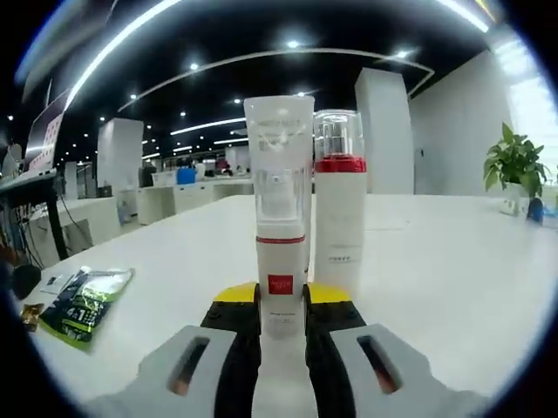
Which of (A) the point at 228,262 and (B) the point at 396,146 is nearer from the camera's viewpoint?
(A) the point at 228,262

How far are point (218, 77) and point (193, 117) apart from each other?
6.043ft

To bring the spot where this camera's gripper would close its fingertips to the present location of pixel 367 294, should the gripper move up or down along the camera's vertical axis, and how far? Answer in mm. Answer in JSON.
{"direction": "down", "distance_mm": 38}

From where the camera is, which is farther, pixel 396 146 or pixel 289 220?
pixel 396 146

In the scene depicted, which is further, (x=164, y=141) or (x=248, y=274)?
(x=164, y=141)

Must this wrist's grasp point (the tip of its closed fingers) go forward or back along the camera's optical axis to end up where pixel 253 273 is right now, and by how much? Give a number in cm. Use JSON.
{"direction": "forward", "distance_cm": 8.8}

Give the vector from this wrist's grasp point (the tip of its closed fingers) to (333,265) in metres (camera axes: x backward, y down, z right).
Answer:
(-0.013, -0.006, 0.030)

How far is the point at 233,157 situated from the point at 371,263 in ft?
15.14

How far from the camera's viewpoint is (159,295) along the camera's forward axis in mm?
152

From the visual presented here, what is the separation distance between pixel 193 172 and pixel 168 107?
229.8cm

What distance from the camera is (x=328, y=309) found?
0.08 metres

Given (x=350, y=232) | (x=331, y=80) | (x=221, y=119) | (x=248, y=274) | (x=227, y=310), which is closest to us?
(x=227, y=310)

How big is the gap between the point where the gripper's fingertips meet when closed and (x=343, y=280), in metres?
0.04

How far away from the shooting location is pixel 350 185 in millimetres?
129

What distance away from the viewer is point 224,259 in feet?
0.84

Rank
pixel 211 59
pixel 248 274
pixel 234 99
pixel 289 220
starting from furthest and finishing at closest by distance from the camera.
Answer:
pixel 234 99, pixel 211 59, pixel 248 274, pixel 289 220

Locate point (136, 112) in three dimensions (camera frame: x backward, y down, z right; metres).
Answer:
(-3.012, -2.242, -3.573)

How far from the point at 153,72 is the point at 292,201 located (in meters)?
3.58

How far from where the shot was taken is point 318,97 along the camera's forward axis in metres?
3.50

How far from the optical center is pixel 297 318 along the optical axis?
111 millimetres

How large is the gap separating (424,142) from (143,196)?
5062 mm

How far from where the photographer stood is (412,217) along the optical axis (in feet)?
1.38

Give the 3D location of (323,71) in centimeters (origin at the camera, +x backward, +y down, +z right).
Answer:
(-256.0, -232.0, 70.5)

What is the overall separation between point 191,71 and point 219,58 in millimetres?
499

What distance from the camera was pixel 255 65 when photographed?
241.1 cm

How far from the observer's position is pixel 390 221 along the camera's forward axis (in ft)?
1.31

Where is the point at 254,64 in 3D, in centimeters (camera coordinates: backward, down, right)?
(-238.9, -231.6, -47.3)
